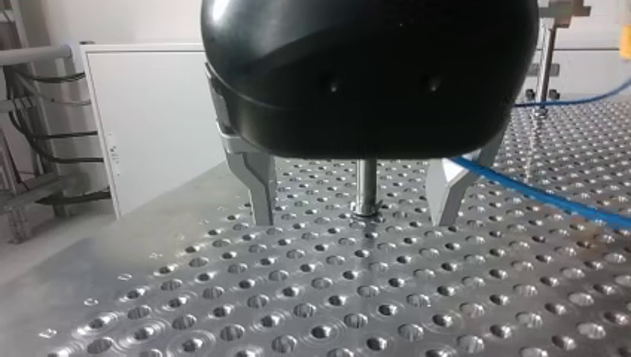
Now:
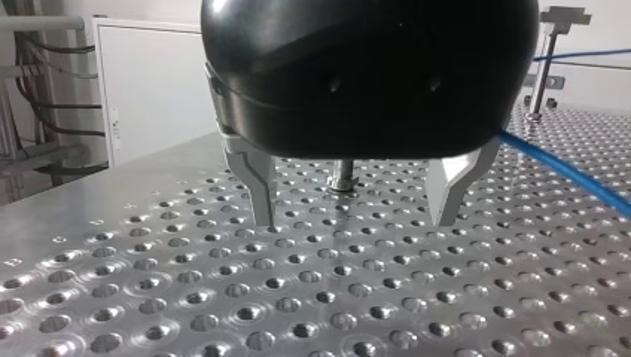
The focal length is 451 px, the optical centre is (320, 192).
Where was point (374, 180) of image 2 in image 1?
[397, 200]
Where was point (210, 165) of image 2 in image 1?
[229, 200]
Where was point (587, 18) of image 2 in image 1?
[587, 10]
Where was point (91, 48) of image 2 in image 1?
[81, 75]
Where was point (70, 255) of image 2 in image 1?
[105, 319]
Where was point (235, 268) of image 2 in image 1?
[277, 317]
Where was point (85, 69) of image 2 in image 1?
[77, 96]
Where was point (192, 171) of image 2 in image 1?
[212, 207]
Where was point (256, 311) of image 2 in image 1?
out of view
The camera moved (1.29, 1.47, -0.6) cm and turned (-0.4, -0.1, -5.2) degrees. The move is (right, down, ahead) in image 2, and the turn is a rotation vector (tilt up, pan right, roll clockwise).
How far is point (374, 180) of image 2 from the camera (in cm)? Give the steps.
Same point in image 1: (397, 200)
Lens distortion: small
Without the rotation = (397, 200) rotated by (0.4, 0.1, 5.2) degrees = (397, 204)
Disparity in y = 204 - 180 = 24 px
Pixels from centre = 204 - 192 = 12 px
Depth = (focal length · move down - pixels from centre · move ahead) / disparity = (451 · 1.47 - 12 · (-0.6)) / 24 = (662.97 - (-7.2)) / 24 = 670.17 / 24 = 27.9 cm
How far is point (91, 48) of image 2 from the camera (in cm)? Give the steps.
Same point in image 1: (81, 75)
Lens distortion: small
Without the rotation = (81, 75) rotated by (0.4, 0.1, 5.2) degrees = (93, 51)
Disparity in y = 51 - 48 = 3 px, too small to triangulate
Depth ≈ 173.2 cm
